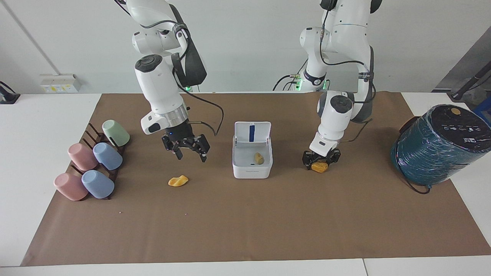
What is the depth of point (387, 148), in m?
1.05
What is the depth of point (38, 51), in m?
1.67
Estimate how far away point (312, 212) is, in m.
0.88
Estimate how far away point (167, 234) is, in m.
0.82
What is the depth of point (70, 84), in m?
1.84
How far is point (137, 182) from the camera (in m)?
0.94
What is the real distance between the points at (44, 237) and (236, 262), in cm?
66.5
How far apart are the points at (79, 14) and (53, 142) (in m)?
0.94
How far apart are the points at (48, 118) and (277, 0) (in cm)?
142.2
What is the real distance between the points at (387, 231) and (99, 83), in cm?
217.5
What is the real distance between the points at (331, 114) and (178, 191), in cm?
62.7
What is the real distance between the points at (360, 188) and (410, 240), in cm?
22.9
